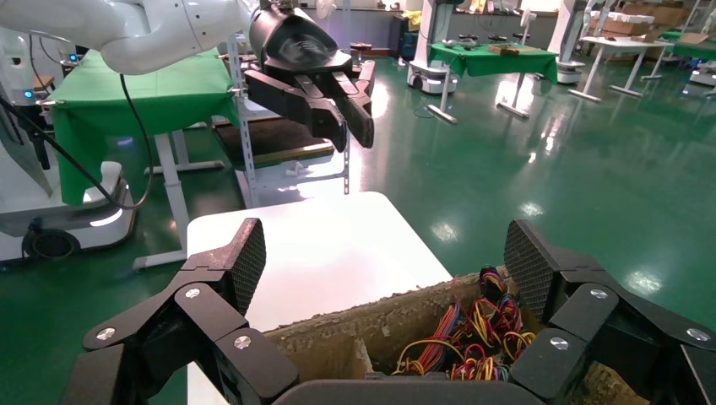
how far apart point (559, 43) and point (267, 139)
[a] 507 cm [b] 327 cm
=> a
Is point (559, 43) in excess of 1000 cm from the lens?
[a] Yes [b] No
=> b
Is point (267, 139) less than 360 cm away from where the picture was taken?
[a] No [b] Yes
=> b
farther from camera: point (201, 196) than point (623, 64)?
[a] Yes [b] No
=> b
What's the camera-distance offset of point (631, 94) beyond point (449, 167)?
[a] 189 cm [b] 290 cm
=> a
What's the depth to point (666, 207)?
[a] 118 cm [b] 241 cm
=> b
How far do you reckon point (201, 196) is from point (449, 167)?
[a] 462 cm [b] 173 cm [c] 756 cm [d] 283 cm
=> b
